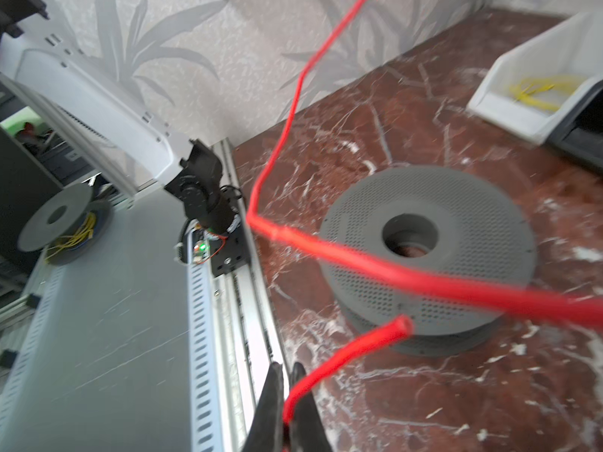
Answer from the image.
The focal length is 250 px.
Prompt: Roughly how far is pixel (5, 162) from pixel (333, 131) in the actual scene?
Response: 75.5 inches.

Prompt: Please report the distance between the lens and pixel (161, 129).
Response: 12.8 inches.

Prompt: Pixel (5, 162) closer than pixel (246, 188)?
Response: No.

Prompt: camera distance: pixel (124, 229) less than pixel (381, 361)?
Response: No.

Prompt: Tell me the distance from the viewpoint to pixel (333, 131).
Response: 21.8 inches.

Prompt: Please report the distance between the lens and pixel (44, 176).
Response: 56.6 inches.

